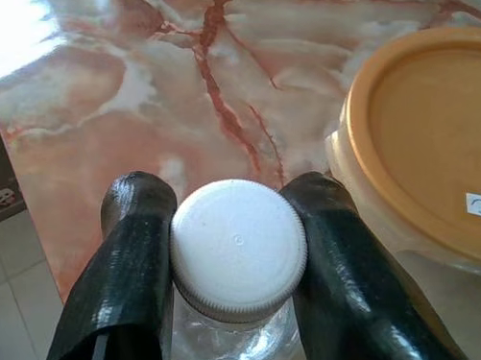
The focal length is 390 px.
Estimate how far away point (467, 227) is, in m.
0.159
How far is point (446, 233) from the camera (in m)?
0.153
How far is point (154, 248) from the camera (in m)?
0.069
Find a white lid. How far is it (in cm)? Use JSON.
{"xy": [239, 242], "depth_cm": 7.7}
